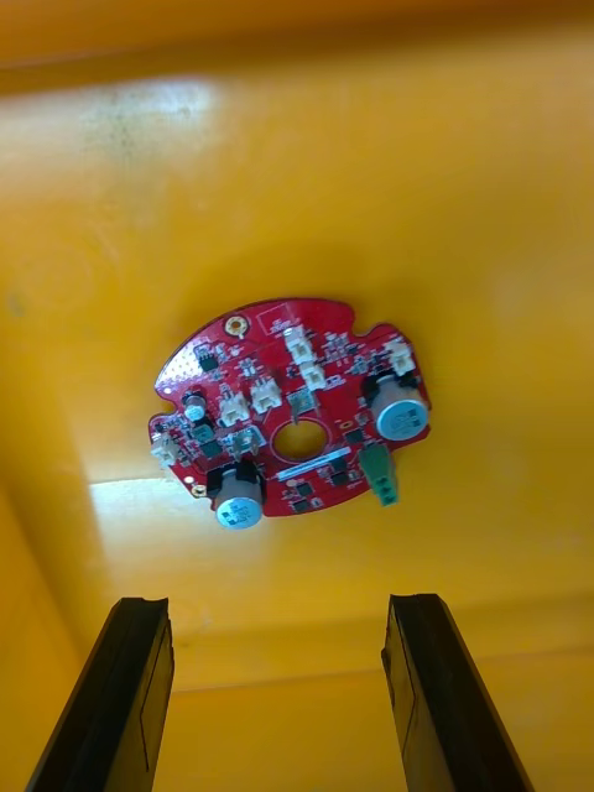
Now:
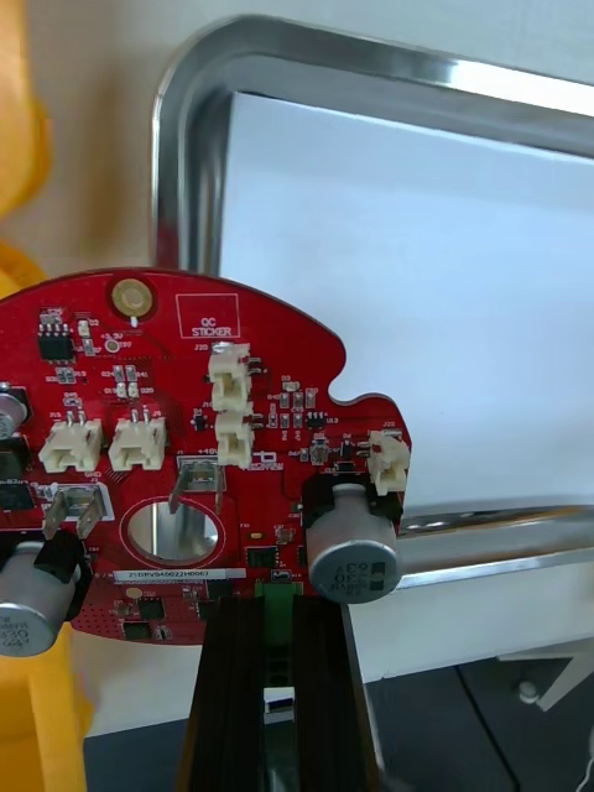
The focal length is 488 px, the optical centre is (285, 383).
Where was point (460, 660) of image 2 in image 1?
out of view
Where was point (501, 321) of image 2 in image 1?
out of view
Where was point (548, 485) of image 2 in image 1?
out of view
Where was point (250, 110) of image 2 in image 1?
out of view
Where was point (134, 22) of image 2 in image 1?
out of view
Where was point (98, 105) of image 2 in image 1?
out of view
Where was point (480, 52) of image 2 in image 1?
out of view
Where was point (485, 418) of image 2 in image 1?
out of view
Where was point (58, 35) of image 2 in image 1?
out of view
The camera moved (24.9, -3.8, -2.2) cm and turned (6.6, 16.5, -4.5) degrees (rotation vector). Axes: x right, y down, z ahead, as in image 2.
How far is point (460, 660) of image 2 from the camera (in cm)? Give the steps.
Same point in image 1: out of view, so can't triangulate
Depth ~ 37.0 cm
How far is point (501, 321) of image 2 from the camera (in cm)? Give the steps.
Same point in image 1: out of view, so can't triangulate
Depth ~ 26.4 cm
